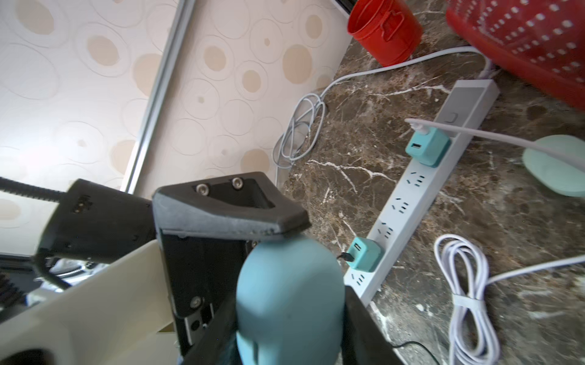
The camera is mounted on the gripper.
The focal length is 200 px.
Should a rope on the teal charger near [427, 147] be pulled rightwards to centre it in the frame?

No.

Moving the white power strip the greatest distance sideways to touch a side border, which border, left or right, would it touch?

Left.

